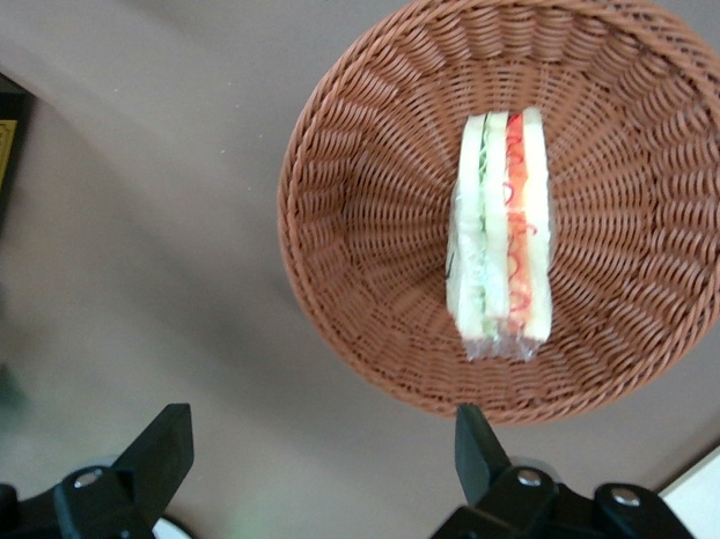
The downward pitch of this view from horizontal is 68°.
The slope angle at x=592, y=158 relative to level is 13°.
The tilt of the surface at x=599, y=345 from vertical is 28°.
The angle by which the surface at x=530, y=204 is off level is 38°.
